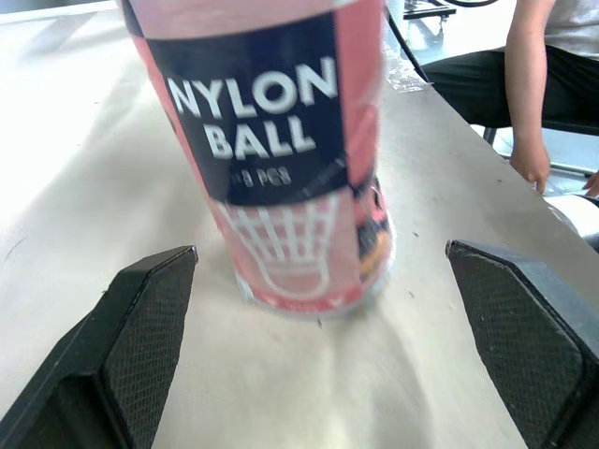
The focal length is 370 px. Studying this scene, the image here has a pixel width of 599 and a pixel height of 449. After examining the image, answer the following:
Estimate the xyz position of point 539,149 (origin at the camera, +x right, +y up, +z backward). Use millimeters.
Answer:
(586, 182, -879)

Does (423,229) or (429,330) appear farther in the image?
(423,229)

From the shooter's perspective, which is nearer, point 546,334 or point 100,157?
point 546,334

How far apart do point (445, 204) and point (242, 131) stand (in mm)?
111

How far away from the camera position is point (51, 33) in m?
0.497

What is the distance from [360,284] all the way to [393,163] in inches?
3.34

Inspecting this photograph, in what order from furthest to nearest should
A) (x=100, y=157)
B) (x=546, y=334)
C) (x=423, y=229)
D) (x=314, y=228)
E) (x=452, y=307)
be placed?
(x=100, y=157) → (x=423, y=229) → (x=452, y=307) → (x=314, y=228) → (x=546, y=334)

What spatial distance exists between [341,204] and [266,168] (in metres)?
0.023

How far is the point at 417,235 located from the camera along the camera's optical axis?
148mm

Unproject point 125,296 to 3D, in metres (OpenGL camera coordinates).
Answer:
(-0.032, -0.014, -0.069)

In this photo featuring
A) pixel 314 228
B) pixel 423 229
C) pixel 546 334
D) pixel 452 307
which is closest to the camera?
pixel 546 334

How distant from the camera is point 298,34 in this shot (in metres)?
0.067

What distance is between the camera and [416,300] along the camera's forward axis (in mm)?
126

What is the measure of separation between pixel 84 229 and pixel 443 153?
18.1cm

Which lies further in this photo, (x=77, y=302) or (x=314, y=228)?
(x=77, y=302)

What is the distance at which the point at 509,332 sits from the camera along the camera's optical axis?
71 mm

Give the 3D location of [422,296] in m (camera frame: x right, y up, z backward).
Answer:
(0.043, -0.025, -0.126)

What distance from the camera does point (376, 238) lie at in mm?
119

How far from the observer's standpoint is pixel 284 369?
114mm

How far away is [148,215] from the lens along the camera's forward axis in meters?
0.177

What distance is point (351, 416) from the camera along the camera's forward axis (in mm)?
101

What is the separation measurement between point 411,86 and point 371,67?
0.626ft

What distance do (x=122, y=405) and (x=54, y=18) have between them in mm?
706
